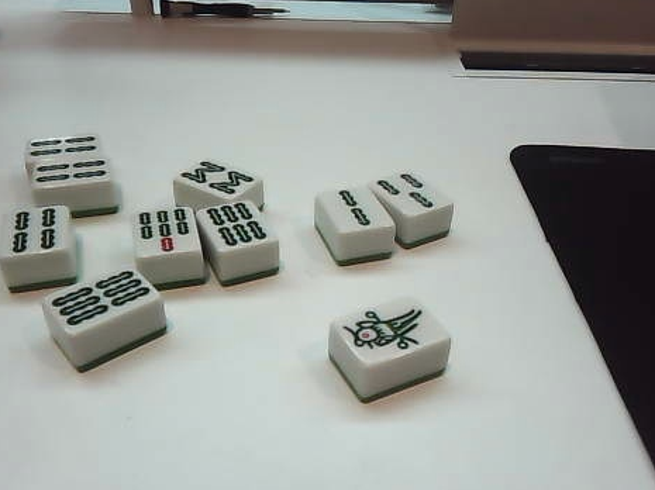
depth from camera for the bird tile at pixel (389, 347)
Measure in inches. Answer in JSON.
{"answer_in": 10.3}
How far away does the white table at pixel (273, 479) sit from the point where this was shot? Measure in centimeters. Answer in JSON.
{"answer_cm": 23.2}
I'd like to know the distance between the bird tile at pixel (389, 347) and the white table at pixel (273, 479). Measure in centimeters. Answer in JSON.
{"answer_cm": 7.0}
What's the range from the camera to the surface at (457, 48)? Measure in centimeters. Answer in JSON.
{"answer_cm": 63.8}
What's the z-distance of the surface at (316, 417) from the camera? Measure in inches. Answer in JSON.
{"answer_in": 10.1}
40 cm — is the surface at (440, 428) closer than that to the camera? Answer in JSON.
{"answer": true}
